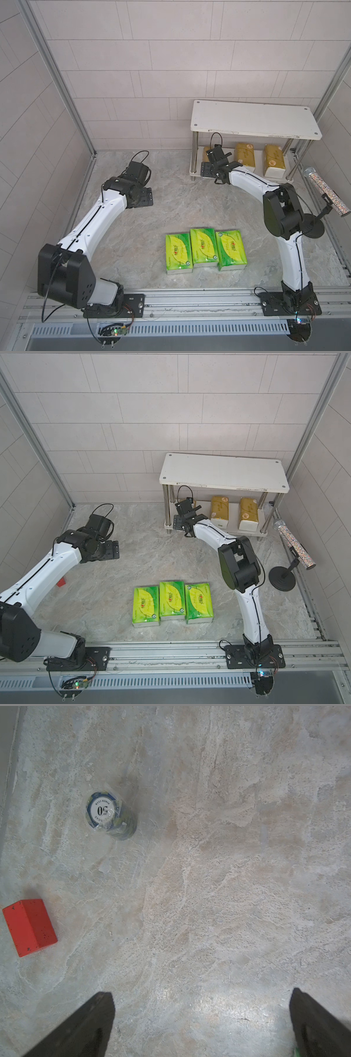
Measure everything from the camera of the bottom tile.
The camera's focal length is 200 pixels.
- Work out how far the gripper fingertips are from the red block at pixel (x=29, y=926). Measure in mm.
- Close to 243 millimeters.
